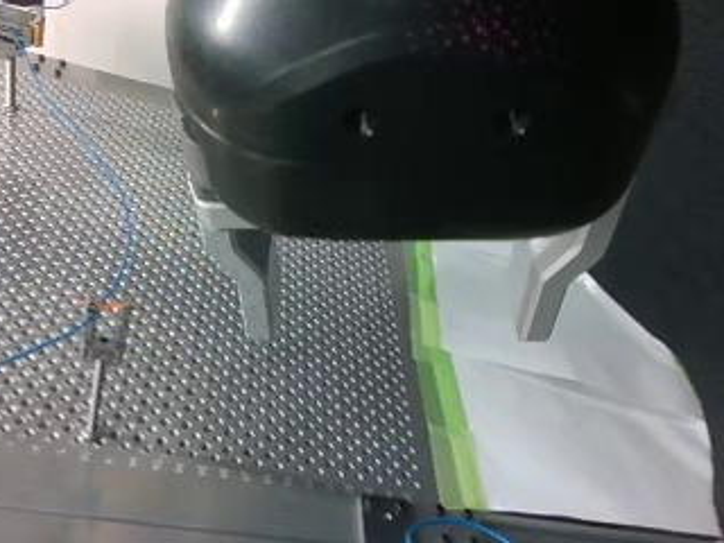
1. 2 m: is the point at 433,277 farther than that from the camera?
No.
2. Say which is more distant from the camera: the point at 274,415 or the thin post at 93,397.
The point at 274,415.
3. The point at 116,435 and the clip at 107,324: which of them is farther from the lens?
The point at 116,435.
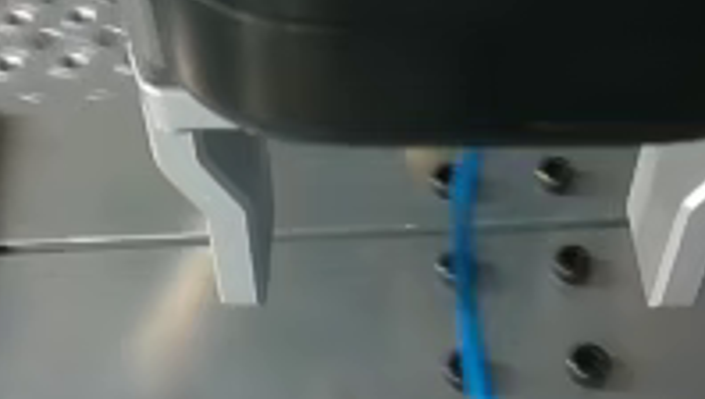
4. 0.1 m: is the point at 468,190 farther than that from the camera?
Yes.
5. Say which is more distant from the camera: the point at 12,44 or the point at 446,347.
The point at 12,44.
